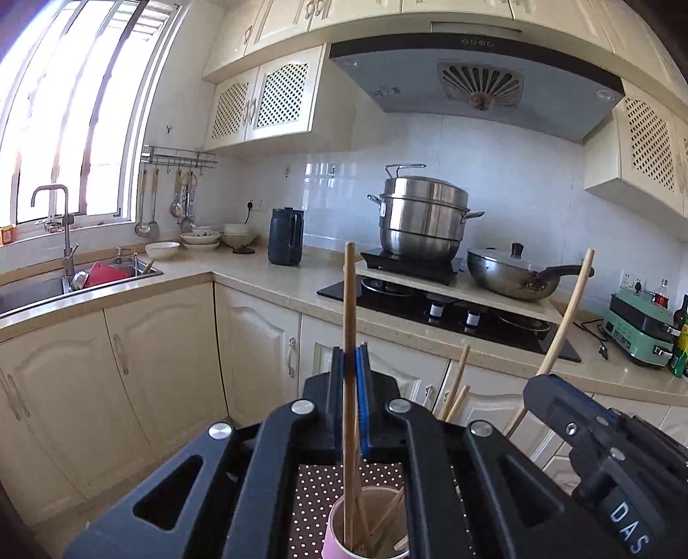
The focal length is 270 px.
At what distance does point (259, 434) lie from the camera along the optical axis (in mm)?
67

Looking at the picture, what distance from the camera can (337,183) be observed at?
123.9cm

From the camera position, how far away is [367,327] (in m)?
0.63

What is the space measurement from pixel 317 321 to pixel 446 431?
641 mm

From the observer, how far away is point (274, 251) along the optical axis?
1058 millimetres

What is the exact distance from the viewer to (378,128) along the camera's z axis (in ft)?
3.53

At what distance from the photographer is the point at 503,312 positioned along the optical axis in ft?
2.31

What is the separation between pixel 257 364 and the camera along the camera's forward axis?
34.83 inches

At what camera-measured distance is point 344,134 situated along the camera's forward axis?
1078mm

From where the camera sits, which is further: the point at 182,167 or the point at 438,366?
the point at 182,167

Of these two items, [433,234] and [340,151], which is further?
[340,151]

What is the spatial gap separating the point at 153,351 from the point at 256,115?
3.539 ft

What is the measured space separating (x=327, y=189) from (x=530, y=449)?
1355 millimetres

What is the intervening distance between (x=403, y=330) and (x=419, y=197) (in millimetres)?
381

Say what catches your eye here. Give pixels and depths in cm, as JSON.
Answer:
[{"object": "wok", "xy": [508, 275], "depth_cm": 60.8}, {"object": "light chopstick", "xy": [349, 310], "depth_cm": 15.2}]

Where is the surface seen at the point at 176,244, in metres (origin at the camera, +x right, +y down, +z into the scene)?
(-0.766, -0.196, 1.011)

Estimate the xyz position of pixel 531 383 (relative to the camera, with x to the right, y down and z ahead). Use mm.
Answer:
(92, 48, 102)

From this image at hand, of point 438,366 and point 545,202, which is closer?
point 438,366
